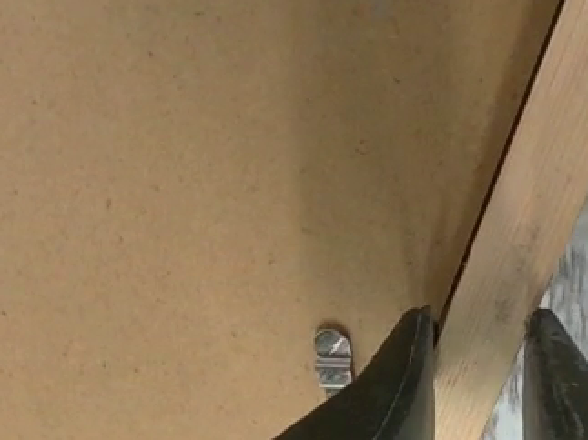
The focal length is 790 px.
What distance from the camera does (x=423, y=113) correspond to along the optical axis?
13.1 centimetres

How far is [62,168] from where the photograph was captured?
15.7cm

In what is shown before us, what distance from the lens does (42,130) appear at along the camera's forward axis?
0.155 meters

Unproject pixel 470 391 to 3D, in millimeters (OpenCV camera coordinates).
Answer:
(35, 34, 154)

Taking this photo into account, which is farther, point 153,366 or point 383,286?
point 153,366

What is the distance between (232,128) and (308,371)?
0.055 m

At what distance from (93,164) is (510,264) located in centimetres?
7.8

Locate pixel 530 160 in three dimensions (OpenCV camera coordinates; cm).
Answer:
(3.9, -1.0, 12.6)

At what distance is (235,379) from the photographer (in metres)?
0.172

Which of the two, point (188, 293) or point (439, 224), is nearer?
point (439, 224)

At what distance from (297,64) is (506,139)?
0.121 feet

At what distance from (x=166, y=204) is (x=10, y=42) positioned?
37 mm

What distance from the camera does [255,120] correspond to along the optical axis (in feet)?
0.463

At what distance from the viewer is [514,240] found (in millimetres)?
135

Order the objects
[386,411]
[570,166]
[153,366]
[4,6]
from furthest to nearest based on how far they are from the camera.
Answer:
[153,366] → [4,6] → [570,166] → [386,411]

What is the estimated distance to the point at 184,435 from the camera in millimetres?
184

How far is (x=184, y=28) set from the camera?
13.8 centimetres

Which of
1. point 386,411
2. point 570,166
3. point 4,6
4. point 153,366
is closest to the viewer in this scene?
point 386,411

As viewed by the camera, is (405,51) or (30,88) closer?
(405,51)

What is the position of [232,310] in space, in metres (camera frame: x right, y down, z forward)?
(-0.011, 0.018, 0.163)

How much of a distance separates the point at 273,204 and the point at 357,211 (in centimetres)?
1.5

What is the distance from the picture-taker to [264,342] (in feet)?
0.541

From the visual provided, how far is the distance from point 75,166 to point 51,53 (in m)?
0.021
